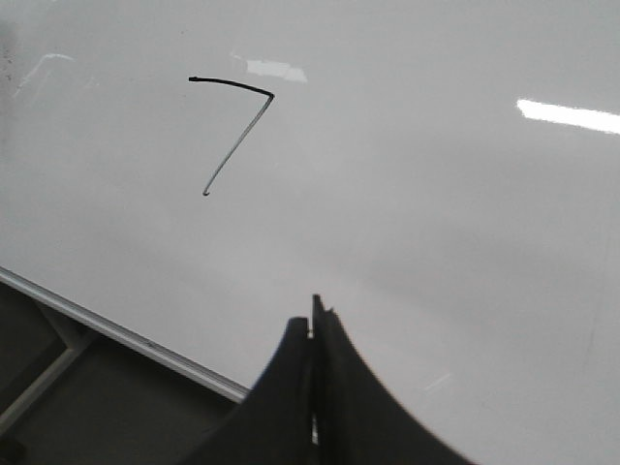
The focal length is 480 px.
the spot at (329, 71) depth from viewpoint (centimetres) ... 35.9
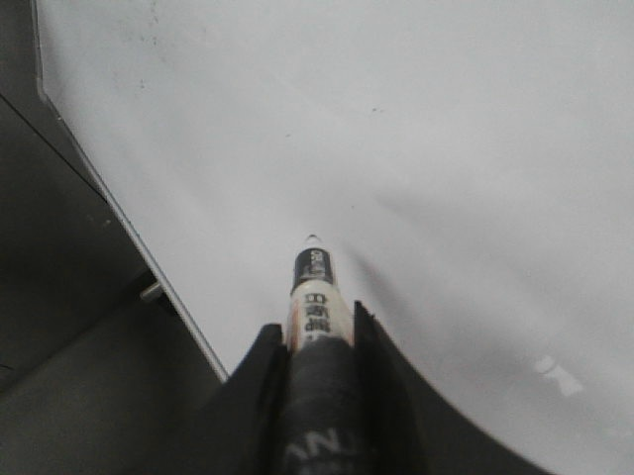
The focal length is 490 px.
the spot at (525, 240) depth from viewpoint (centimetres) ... 19.1
